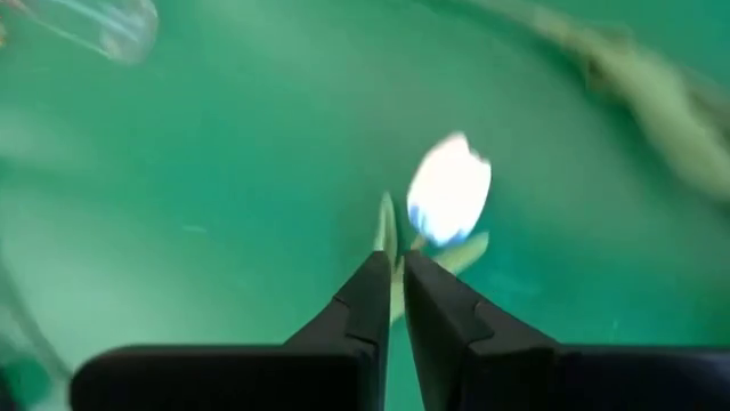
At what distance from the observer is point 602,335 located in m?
0.158

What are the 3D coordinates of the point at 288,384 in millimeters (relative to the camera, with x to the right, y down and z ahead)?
(-7, 17, 34)

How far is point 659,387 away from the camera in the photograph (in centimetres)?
3.4

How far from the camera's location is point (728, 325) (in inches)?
5.77

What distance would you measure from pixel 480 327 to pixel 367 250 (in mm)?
128

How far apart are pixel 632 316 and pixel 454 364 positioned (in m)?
0.134

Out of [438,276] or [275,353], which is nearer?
[275,353]

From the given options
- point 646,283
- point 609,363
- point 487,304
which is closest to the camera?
point 609,363

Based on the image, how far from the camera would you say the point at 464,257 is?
173 millimetres

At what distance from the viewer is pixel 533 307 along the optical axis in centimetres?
16.6

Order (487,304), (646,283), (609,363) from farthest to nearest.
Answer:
(646,283) > (487,304) > (609,363)

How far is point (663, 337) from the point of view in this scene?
15.2 centimetres

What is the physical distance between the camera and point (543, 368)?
42mm

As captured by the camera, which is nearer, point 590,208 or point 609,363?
point 609,363

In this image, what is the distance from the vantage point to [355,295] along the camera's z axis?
0.073 meters

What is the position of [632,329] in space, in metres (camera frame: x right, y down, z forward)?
(0.114, 0.053, 0.155)

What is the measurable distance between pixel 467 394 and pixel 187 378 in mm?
47

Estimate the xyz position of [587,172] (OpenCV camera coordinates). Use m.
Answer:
(0.099, -0.013, 0.162)

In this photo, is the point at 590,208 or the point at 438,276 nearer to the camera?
the point at 438,276

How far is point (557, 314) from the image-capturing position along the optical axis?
163mm

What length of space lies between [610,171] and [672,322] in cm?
6.6

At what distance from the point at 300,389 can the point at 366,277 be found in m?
0.047

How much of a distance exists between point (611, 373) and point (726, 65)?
0.179 meters
